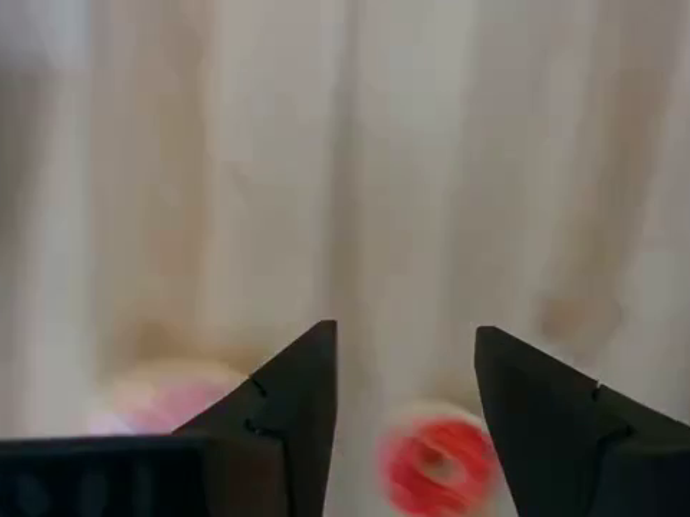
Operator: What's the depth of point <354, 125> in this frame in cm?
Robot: 17.8cm
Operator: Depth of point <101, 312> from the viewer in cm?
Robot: 18.8cm
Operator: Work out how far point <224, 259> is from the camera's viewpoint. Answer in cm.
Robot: 18.7cm
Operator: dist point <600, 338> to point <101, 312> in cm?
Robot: 21.4cm
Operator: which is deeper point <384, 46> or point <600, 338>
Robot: point <600, 338>
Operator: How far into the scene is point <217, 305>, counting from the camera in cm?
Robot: 19.1cm
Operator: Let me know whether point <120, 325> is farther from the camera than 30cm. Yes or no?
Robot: no
